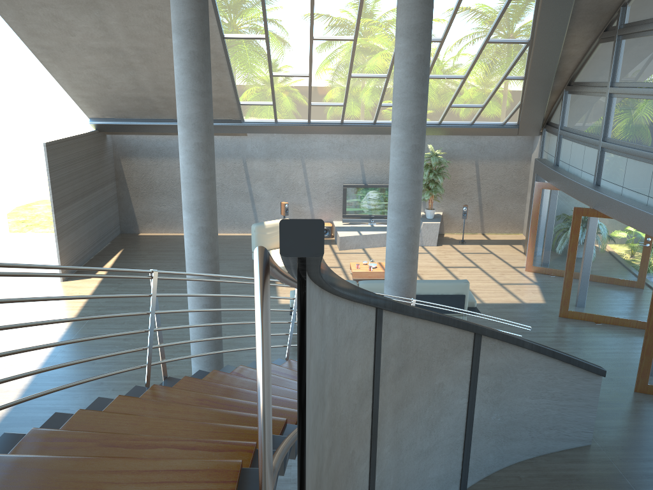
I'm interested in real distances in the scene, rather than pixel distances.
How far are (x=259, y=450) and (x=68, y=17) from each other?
9582 mm

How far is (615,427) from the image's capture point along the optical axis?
677cm

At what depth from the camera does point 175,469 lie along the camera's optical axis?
1961 millimetres

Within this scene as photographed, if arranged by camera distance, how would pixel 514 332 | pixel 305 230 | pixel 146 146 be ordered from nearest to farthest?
pixel 305 230
pixel 514 332
pixel 146 146

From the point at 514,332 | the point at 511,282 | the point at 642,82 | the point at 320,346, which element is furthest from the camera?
the point at 511,282

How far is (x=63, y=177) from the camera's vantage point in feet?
37.3

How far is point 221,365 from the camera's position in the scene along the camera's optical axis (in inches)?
271

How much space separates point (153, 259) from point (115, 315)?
392 inches

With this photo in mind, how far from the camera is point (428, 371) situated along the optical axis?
4697 millimetres

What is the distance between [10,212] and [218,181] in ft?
22.8

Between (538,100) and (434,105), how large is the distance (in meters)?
2.16

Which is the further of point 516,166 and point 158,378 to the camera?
point 516,166

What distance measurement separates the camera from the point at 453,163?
48.4 ft

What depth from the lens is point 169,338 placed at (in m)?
8.94

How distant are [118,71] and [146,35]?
59.8 inches

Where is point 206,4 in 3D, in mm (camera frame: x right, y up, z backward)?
(-1220, 2437, -5741)

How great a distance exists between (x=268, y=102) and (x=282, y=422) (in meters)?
10.1

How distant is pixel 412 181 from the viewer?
6.21 m

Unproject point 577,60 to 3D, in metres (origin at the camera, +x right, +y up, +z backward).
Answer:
(4.73, 3.47, -10.66)

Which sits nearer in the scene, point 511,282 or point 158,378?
point 158,378

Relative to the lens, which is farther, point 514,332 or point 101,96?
point 101,96

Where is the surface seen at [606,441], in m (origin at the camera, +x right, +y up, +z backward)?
(3.22, -2.26, -6.51)

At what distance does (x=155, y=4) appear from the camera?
890 cm
